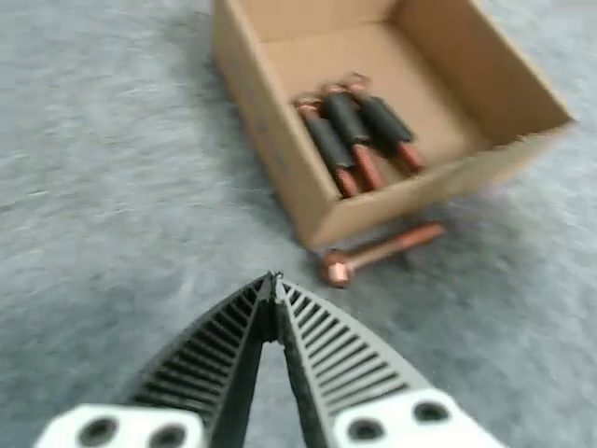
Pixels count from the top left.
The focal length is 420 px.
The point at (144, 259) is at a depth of 19.5 cm.
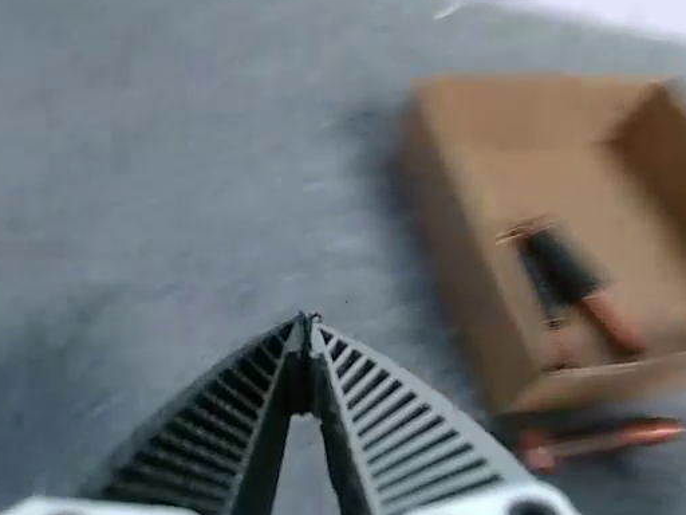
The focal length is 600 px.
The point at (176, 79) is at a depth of 33.1 cm.
